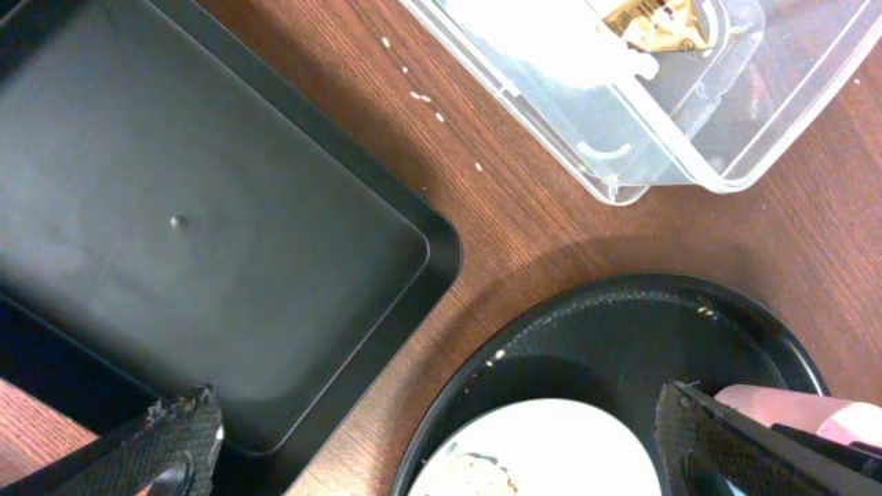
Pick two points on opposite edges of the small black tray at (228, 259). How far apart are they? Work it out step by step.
True span ≈ 19.3 cm
Edges: (28, 390), (279, 77)
Span in the image = √((279 - 28)² + (390 - 77)²) = 401 px
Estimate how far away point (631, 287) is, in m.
0.31
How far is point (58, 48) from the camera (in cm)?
23.0
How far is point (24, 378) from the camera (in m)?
0.21
